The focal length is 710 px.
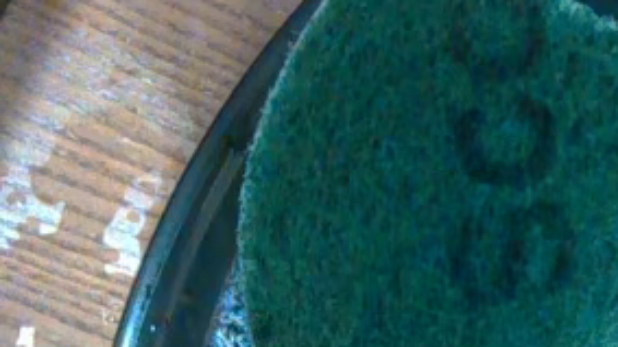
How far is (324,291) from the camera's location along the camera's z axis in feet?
0.250

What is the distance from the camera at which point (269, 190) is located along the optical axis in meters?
0.079

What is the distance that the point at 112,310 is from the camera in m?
0.162

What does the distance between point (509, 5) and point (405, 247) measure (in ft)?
0.092

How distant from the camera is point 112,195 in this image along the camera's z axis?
0.161m

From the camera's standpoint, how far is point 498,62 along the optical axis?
0.240ft

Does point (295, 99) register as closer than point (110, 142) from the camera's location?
Yes

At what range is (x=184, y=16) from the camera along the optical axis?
161 mm

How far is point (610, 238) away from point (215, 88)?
0.353 feet

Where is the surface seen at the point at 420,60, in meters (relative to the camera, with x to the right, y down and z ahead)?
(0.012, -0.012, 0.075)

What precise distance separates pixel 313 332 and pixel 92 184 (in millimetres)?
97

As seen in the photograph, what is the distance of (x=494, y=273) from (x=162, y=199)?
104 mm

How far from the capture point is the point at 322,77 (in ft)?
0.258

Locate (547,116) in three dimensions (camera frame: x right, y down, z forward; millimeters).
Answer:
(25, -6, 72)

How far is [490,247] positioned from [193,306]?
8.8cm

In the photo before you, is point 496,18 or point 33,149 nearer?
point 496,18

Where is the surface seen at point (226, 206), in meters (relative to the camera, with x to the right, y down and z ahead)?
(-0.015, 0.007, 0.142)

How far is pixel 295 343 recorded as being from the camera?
0.077 m

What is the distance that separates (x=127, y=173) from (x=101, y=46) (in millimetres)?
27

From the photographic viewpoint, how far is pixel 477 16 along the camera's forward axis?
0.074 meters

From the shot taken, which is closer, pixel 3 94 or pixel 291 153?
pixel 291 153
